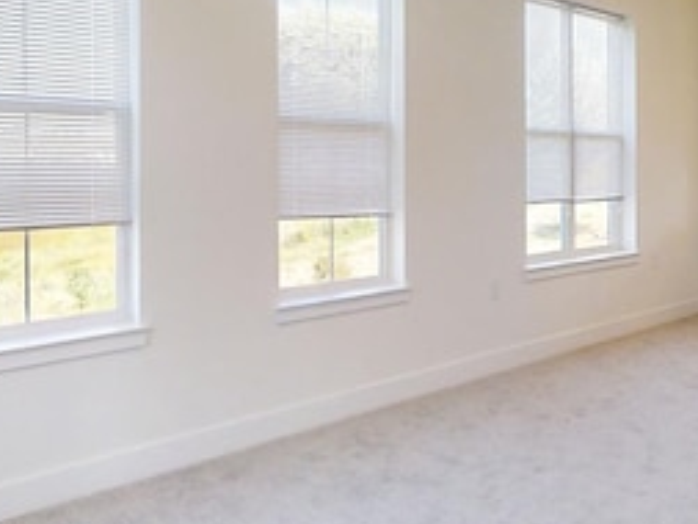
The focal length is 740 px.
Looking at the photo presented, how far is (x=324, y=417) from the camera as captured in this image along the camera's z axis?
3.85 metres

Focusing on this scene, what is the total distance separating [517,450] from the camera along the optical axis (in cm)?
345

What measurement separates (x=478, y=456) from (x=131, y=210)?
73.0 inches

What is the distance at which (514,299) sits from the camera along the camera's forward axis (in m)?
4.75

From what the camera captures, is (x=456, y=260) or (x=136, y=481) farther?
(x=456, y=260)

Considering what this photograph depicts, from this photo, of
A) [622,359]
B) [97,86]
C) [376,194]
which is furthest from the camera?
[622,359]

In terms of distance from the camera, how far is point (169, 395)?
333 centimetres

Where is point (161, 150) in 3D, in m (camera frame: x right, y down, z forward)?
(-0.78, -0.49, 3.16)

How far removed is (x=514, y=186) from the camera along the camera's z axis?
4.64 meters

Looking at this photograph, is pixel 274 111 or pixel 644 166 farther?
pixel 644 166

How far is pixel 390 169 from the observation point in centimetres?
403

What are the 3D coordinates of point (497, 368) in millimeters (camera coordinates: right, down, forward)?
(949, 638, 4669)

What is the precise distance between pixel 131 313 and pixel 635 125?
408 centimetres

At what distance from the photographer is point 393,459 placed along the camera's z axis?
11.1 feet

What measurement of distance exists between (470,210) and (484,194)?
0.52ft

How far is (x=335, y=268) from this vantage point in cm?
396

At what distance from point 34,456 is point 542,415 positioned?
2367mm

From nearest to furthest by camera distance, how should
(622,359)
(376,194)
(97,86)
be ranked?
1. (97,86)
2. (376,194)
3. (622,359)

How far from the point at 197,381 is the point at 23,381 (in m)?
0.72

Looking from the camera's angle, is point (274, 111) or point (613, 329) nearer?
point (274, 111)

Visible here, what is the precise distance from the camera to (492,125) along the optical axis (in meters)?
4.45

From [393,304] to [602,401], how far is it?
1267mm

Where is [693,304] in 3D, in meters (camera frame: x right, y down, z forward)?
(2.99, 0.35, 6.25)
